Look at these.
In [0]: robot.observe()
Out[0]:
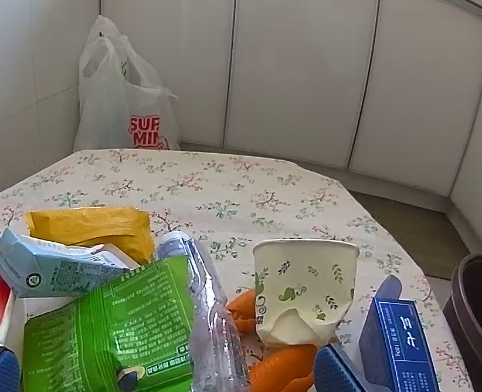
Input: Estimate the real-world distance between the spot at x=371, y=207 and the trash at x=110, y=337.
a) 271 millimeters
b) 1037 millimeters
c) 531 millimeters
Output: b
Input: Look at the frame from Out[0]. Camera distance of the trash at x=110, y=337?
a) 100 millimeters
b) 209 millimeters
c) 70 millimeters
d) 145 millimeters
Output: b
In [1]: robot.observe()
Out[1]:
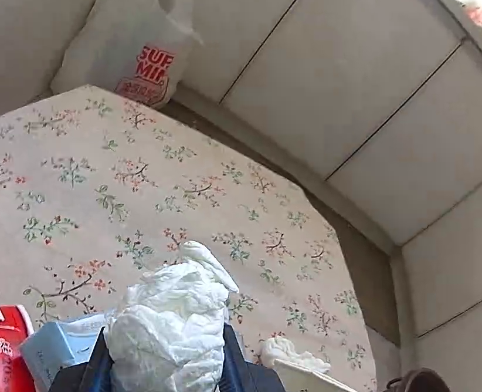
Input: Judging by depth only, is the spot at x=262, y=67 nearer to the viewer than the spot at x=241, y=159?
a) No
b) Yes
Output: a
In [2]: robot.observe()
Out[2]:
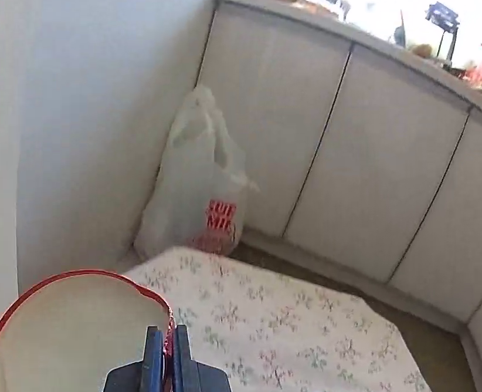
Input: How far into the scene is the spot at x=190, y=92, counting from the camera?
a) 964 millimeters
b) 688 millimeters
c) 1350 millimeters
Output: a
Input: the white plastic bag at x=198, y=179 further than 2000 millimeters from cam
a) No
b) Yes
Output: a
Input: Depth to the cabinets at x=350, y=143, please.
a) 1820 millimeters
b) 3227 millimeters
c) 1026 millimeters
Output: c
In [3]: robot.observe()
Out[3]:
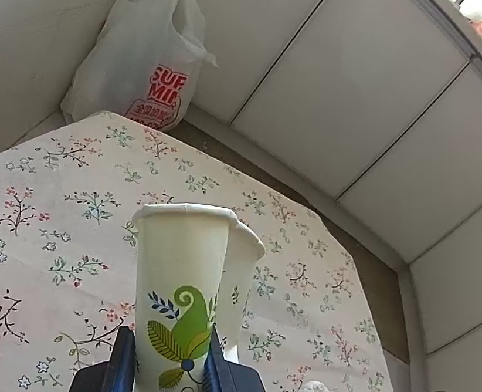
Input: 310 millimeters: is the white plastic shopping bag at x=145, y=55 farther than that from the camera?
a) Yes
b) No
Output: a
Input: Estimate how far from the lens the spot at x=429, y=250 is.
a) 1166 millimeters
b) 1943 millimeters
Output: a
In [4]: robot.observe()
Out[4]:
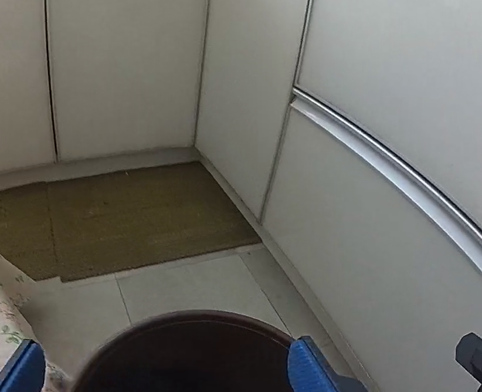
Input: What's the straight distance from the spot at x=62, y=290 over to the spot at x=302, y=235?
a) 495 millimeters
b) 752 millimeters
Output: a
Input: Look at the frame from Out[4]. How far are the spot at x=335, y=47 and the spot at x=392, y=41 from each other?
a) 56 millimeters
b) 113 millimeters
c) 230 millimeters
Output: b
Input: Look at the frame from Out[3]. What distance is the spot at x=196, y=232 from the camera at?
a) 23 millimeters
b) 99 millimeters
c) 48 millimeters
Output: b
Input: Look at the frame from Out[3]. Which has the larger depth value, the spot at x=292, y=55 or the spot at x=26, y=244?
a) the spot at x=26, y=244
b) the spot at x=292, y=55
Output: b
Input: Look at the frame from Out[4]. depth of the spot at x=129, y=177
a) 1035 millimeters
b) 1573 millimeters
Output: a
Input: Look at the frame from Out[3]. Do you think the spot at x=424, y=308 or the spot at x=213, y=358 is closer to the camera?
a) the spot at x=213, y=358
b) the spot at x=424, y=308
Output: a
